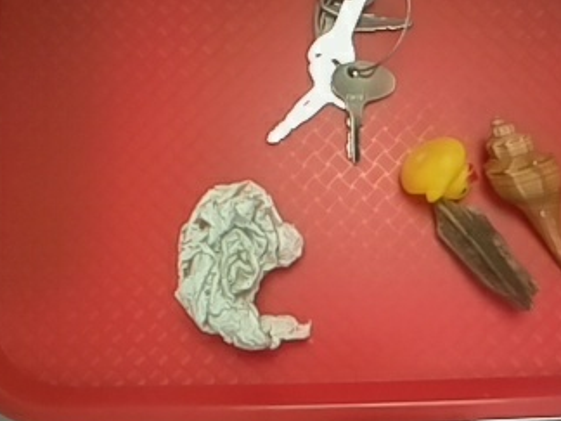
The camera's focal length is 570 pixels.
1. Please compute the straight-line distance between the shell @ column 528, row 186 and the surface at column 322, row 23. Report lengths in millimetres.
Roughly 139mm
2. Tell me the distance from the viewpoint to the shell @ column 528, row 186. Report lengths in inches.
Roughly 10.8in
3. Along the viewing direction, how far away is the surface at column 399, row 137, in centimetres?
Roughly 30.1cm
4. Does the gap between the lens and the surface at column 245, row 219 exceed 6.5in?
Yes
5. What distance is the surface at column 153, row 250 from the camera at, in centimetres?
Roughly 30.8cm
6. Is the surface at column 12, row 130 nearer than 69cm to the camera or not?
Yes
